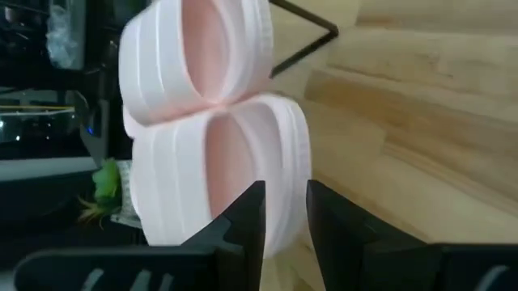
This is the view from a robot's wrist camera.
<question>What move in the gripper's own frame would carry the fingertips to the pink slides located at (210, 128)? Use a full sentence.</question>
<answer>The three-part move needed to put the fingertips on the pink slides located at (210, 128) is 4.4 cm left, 0.9 cm up and 5.9 cm forward.</answer>
